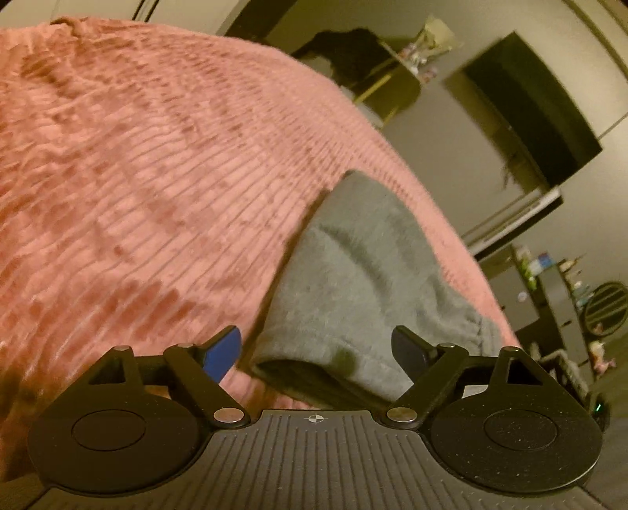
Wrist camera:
- What's the camera's distance to the surface at (269, 201), in millimeters?
- 300 mm
- ok so the surface at (73, 259) and the surface at (490, 103), which one is further away from the camera in this shot
- The surface at (490, 103)
- What's the range from the camera to the surface at (190, 225), in millimeters?
- 216 mm
- I want to know how far the surface at (502, 227) is from the camera. Measure in millimeters.
- 1737 mm
- If I'm looking through this camera, how far away is the surface at (446, 61), in millimeters?
- 1588 mm
